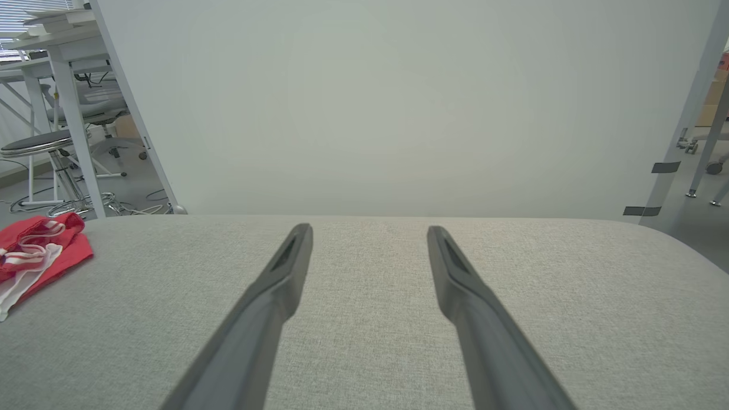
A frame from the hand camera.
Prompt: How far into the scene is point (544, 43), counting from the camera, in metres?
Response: Maybe 0.480 m.

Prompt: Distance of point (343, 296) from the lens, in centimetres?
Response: Around 29.9 cm.

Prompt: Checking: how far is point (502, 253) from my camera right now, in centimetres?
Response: 35.4 cm, roughly.

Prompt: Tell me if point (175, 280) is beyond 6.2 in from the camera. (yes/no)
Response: yes

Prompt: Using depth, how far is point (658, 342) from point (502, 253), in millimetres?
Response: ~154 mm

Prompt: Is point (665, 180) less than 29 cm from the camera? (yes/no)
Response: no

